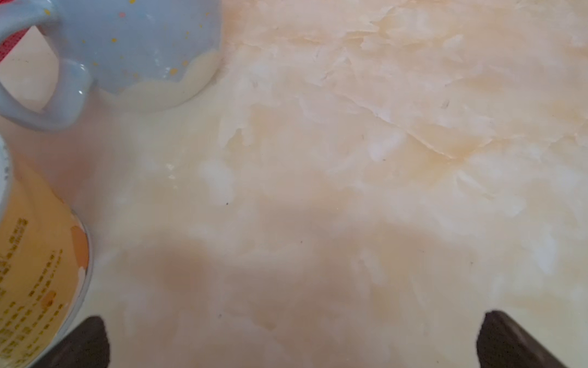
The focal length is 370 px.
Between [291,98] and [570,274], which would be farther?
[291,98]

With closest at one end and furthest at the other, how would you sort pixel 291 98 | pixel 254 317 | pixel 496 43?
pixel 254 317, pixel 291 98, pixel 496 43

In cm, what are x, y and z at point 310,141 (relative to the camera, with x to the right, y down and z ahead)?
(0.8, -2.2, 19.4)

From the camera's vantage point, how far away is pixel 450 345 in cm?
15.3

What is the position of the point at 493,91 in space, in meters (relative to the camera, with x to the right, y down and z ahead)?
(0.118, -0.052, 0.213)

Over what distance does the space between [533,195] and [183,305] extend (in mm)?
168

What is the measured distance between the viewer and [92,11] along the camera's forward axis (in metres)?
0.13

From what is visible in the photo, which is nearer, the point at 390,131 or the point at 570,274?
the point at 570,274

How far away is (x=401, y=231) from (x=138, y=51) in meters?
0.14

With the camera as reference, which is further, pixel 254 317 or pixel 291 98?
pixel 291 98

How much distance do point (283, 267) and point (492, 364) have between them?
0.278 ft

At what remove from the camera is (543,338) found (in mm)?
154

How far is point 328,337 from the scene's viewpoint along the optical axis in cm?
15.3

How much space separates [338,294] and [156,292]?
75mm

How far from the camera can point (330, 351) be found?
0.15 m

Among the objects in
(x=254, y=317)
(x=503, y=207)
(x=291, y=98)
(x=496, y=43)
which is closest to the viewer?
(x=254, y=317)

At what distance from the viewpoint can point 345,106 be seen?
0.673 ft

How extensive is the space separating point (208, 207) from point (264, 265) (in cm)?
3.7

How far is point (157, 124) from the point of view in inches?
7.74

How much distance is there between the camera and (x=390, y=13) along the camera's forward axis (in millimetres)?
245

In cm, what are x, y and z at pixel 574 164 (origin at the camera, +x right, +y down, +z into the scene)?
(14.4, -1.0, 19.1)

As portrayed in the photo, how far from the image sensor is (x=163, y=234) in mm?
169

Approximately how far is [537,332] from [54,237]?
0.19m
